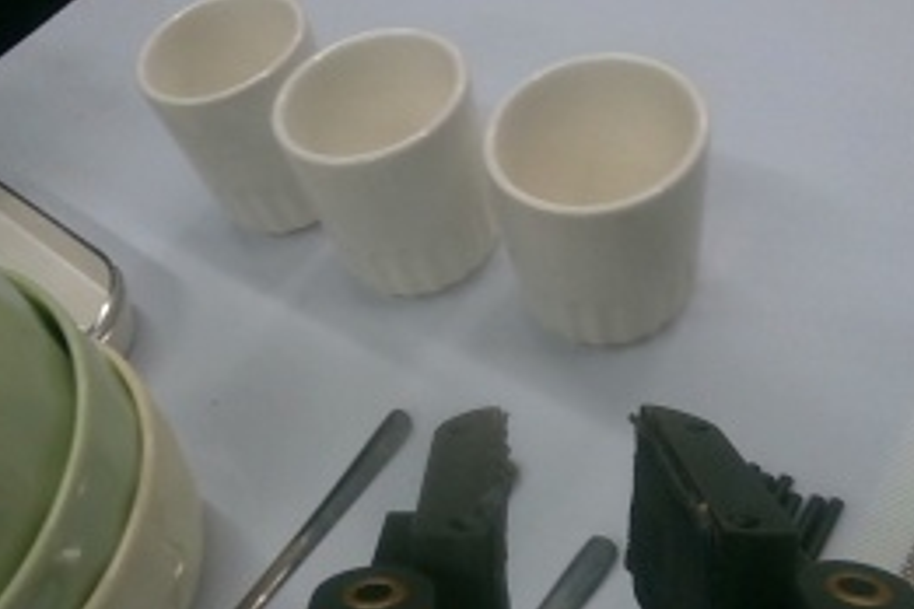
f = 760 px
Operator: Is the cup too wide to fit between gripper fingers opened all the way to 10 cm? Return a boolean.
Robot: False
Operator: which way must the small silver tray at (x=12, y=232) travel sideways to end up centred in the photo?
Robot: right
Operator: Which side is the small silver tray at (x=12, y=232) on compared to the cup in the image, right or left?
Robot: left
